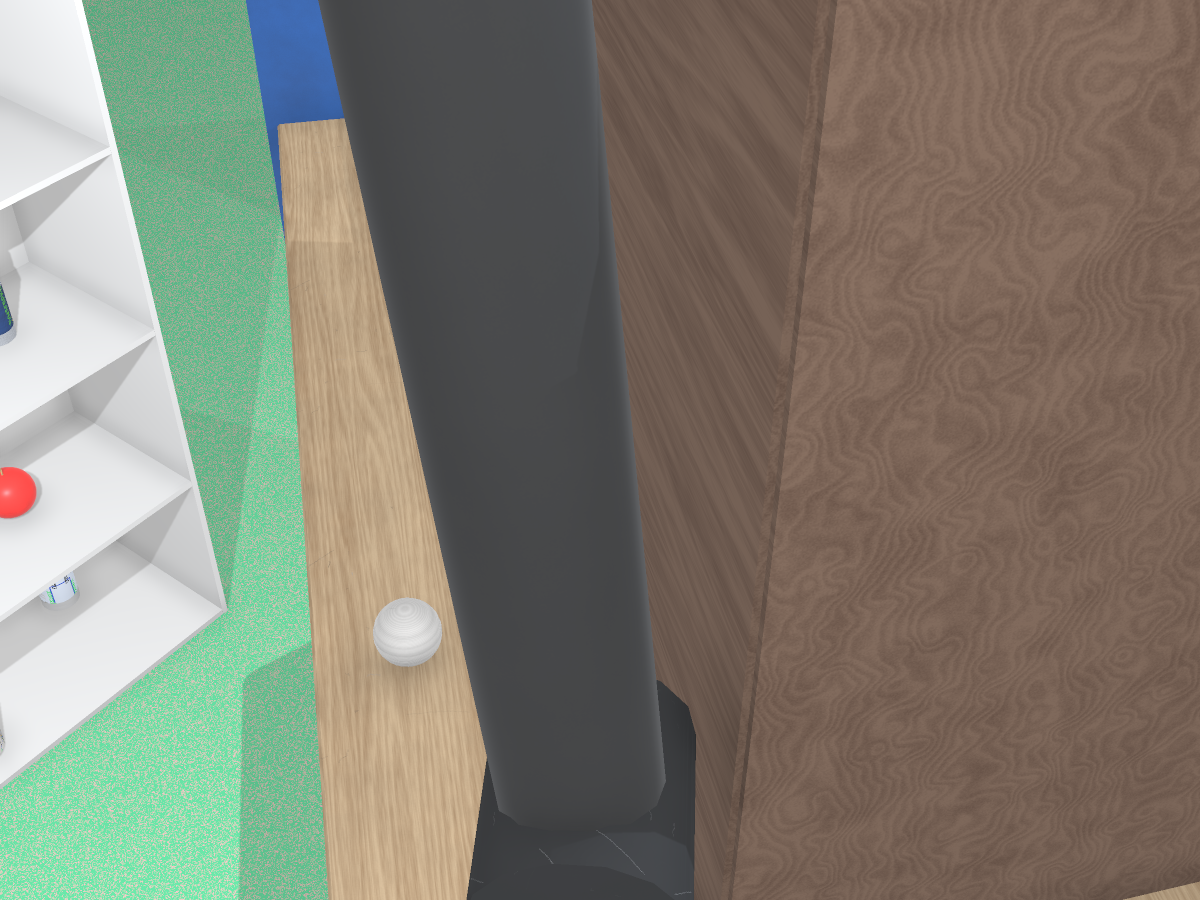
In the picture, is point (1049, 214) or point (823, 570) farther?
point (823, 570)

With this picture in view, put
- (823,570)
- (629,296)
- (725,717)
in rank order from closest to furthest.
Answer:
(823,570), (725,717), (629,296)

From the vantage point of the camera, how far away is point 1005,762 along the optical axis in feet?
2.08

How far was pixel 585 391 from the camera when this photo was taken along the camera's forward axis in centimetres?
39.9

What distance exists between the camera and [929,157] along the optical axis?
414 mm

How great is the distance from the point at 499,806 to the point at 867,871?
0.21 metres

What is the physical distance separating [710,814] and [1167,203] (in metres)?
0.34

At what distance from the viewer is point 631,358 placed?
2.168ft

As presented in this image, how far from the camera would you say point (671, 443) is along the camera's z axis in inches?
24.08

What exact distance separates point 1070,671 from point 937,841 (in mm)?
114

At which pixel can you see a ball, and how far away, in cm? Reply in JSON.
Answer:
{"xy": [407, 632], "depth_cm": 83.2}

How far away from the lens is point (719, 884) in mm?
655

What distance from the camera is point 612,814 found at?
51.7cm

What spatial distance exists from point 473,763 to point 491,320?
48.2cm

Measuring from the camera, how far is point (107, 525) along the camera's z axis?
1873mm

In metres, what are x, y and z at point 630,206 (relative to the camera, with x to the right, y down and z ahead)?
(0.013, -0.102, 0.616)

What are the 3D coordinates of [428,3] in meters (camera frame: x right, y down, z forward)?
(-0.037, -0.096, 0.317)

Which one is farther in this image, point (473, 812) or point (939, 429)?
point (473, 812)
